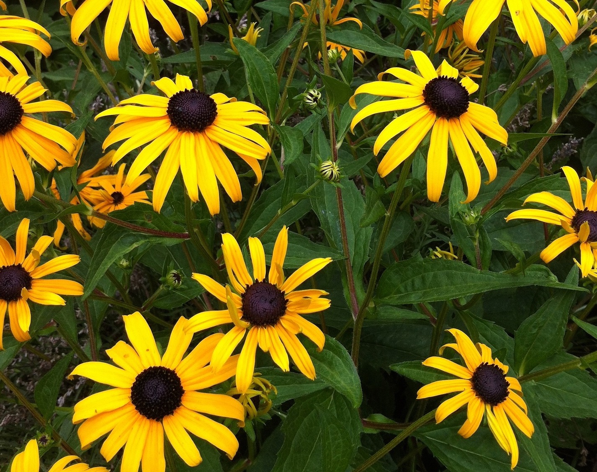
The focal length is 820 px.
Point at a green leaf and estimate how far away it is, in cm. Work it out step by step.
Position in the image: (451, 281)
Edges: (377, 285), (581, 288)
Span in pixels = √((581 - 377)² + (288 - 285)²) = 204 px
True span ≈ 8.0 cm
Distance = focal length × true span / span in pixels = 820 × 8.0 / 204 = 32.2 cm
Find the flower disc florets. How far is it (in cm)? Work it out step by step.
Position in the image: (157, 392)
Edges: (141, 414), (172, 370)
Span in pixels = √((172 - 141)² + (414 - 370)²) = 54 px
True span ≈ 1.9 cm
Distance = focal length × true span / span in pixels = 820 × 1.9 / 54 = 28.9 cm
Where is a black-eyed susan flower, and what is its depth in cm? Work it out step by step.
Position in the image: (189, 138)
Edges: (95, 117), (265, 155)
Span in pixels = √((265 - 95)² + (155 - 117)²) = 174 px
True span ≈ 6.6 cm
Distance = focal length × true span / span in pixels = 820 × 6.6 / 174 = 31.1 cm
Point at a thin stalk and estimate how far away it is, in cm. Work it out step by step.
Position in the image: (379, 260)
Edges: (352, 360), (413, 154)
Span in pixels = √((413 - 352)² + (360 - 154)²) = 215 px
True span ≈ 8.5 cm
Distance = focal length × true span / span in pixels = 820 × 8.5 / 215 = 32.4 cm
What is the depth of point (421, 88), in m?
0.31
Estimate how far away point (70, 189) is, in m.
0.37
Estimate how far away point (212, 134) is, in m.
0.31
